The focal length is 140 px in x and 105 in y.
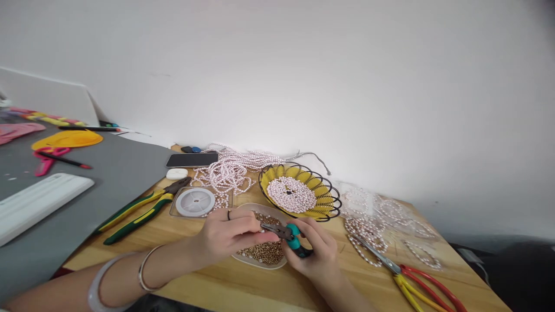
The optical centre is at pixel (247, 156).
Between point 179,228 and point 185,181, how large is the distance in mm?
133

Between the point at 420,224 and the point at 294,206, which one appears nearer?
the point at 294,206

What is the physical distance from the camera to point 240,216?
17.4 centimetres

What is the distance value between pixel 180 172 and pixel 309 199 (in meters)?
0.364

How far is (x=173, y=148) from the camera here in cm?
46.9

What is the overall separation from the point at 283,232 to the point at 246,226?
68 millimetres

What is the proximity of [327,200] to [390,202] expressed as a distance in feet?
0.899

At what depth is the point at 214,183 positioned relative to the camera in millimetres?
338

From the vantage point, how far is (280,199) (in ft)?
1.122

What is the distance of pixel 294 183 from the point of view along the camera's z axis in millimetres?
412

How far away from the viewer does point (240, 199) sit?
35.0cm

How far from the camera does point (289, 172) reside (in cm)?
43.5

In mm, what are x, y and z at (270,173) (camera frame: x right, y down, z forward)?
(68, 68, 405)

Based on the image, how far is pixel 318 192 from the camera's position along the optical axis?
0.384m

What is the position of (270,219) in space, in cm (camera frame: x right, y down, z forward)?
(5.2, 19.5, 31.5)

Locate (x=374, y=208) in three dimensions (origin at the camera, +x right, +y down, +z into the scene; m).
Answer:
(0.367, 0.201, 0.394)

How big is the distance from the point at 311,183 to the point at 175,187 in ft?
1.237

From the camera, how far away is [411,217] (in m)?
0.408

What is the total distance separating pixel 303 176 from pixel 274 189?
0.393ft
